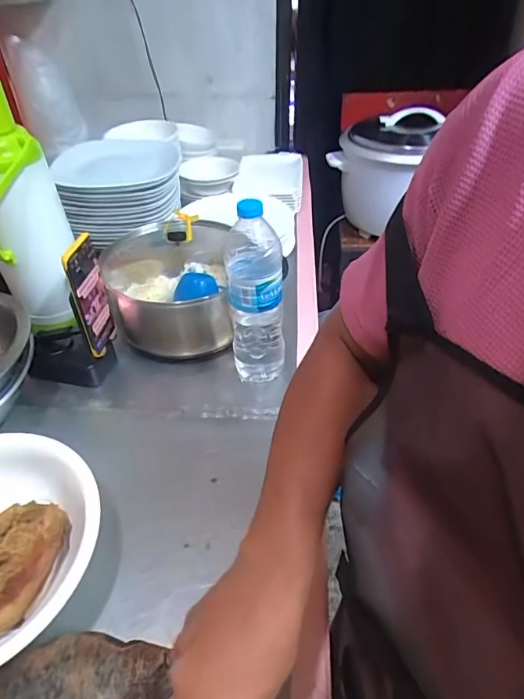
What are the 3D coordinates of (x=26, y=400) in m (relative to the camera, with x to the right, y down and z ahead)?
(-0.352, 0.077, 0.676)

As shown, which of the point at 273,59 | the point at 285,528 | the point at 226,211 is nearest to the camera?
the point at 285,528

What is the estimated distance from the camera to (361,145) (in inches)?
43.55

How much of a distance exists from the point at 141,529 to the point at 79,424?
7.39 inches

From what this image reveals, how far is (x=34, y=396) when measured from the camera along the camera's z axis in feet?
2.239

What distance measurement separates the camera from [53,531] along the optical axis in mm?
484

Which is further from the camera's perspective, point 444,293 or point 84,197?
point 84,197

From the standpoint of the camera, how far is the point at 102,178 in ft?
3.258

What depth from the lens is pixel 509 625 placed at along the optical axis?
235 mm

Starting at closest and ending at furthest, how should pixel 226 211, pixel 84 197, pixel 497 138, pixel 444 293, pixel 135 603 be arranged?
pixel 497 138 < pixel 444 293 < pixel 135 603 < pixel 84 197 < pixel 226 211

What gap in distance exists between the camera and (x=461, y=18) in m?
1.228

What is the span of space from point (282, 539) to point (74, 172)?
2.851 ft

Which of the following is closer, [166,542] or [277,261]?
[166,542]

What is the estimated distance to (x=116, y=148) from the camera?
0.943m

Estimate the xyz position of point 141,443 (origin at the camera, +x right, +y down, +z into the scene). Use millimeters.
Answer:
(-162, 127, 608)

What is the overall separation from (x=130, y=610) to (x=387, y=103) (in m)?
1.387

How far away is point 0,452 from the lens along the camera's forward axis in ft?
1.697

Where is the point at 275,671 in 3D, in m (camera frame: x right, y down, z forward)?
(0.009, 0.206, 0.288)

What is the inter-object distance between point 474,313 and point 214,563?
396mm

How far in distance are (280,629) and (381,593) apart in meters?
0.071

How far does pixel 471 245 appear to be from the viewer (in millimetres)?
250

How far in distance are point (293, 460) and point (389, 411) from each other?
0.279 feet

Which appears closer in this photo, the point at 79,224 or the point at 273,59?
the point at 79,224
